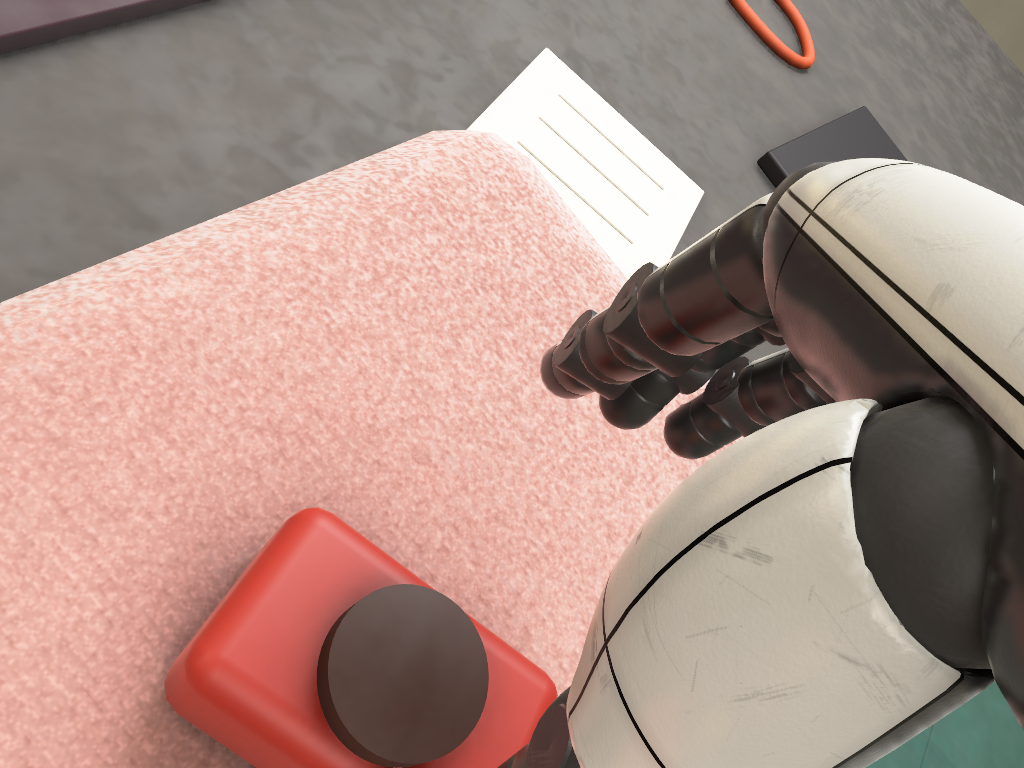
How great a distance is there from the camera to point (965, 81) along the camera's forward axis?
4.919ft

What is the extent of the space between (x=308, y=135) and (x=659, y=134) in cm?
41.0

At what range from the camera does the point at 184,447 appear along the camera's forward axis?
1.198ft

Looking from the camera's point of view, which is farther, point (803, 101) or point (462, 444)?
point (803, 101)

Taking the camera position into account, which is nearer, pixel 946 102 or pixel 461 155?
pixel 461 155

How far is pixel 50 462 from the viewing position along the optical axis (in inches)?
13.19

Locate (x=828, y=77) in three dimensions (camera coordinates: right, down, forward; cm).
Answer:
(44.2, -42.8, 120.4)

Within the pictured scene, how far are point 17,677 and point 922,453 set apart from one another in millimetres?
312

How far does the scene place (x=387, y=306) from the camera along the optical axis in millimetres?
455

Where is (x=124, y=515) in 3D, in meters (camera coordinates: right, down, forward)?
(-0.153, 0.052, 0.341)

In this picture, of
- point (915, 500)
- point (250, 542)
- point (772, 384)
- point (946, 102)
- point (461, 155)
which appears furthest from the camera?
point (946, 102)

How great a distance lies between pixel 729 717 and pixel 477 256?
1.377 feet

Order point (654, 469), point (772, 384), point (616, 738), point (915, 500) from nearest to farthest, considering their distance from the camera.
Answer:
point (915, 500) < point (616, 738) < point (772, 384) < point (654, 469)

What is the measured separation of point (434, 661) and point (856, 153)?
99.5 cm

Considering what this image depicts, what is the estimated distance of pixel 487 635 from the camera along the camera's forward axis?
0.334 m

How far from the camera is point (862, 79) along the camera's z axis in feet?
4.149

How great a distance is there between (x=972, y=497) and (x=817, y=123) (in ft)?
3.751

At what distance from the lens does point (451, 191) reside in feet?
1.702

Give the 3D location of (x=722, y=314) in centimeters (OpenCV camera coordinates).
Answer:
(4.7, -1.5, 19.1)

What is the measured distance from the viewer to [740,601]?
10.2 centimetres

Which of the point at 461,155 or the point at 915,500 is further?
the point at 461,155

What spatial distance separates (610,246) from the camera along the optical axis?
2.562ft

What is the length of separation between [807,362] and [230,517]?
0.283 m
